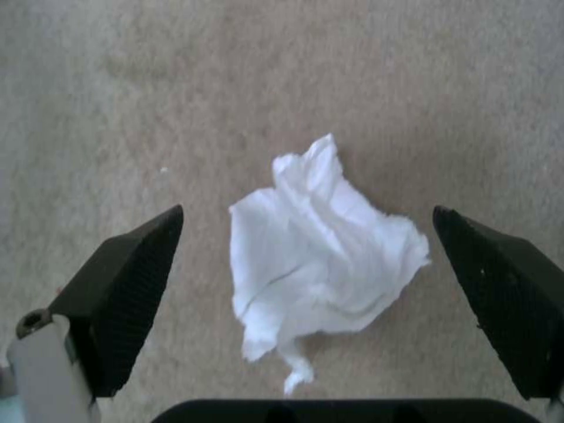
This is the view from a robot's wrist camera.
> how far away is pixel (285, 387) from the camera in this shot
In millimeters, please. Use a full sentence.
In camera coordinates, pixel (285, 387) has a depth of 159 mm.
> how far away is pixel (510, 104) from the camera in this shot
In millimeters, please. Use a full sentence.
In camera coordinates, pixel (510, 104) has a depth of 143 mm.
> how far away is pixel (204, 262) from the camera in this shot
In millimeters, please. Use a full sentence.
In camera coordinates, pixel (204, 262) has a depth of 166 mm.
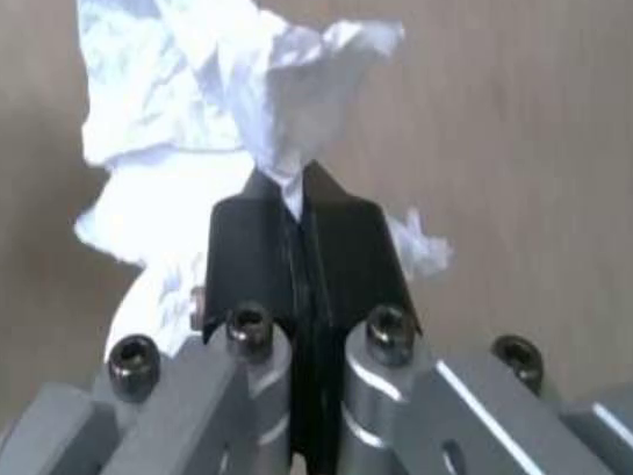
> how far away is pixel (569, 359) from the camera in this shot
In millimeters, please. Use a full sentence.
In camera coordinates, pixel (569, 359) has a depth of 443 mm.
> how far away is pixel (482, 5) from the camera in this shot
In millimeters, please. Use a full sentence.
In camera coordinates, pixel (482, 5) has a depth of 538 mm.
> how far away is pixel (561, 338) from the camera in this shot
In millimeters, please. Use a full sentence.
In camera coordinates, pixel (561, 338) has a depth of 448 mm.
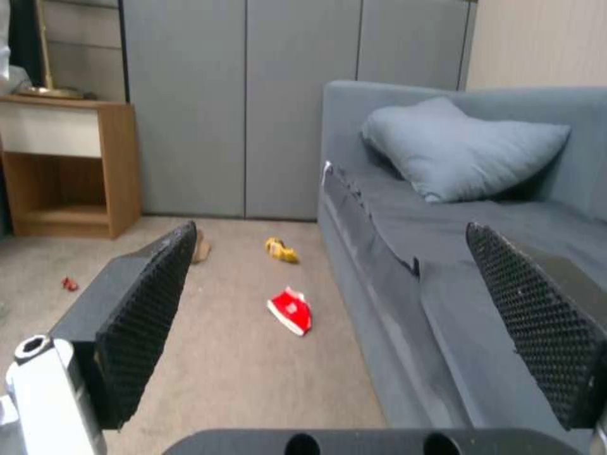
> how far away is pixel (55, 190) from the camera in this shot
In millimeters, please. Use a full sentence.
In camera coordinates, pixel (55, 190) has a depth of 1567 mm.
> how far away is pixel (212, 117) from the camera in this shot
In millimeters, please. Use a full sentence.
In camera coordinates, pixel (212, 117) has a depth of 1668 mm.
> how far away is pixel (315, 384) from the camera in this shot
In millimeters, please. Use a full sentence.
In camera coordinates, pixel (315, 384) has a depth of 765 mm.
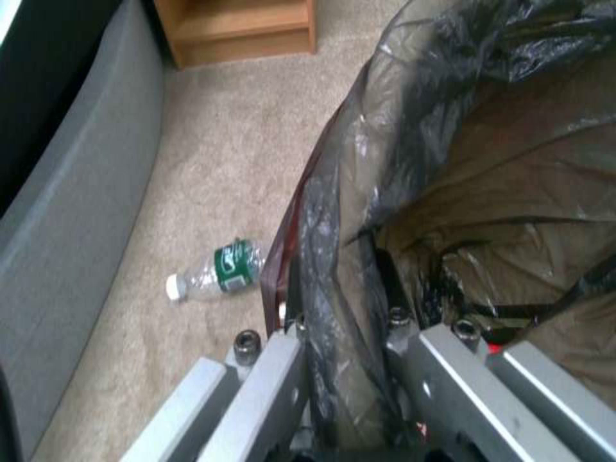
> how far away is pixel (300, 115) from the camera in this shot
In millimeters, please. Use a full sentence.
In camera coordinates, pixel (300, 115) has a depth of 762 mm.
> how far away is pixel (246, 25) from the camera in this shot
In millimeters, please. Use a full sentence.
In camera coordinates, pixel (246, 25) has a depth of 874 mm.
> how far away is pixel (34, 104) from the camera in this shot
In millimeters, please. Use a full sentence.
In camera coordinates, pixel (34, 104) has a depth of 470 mm.
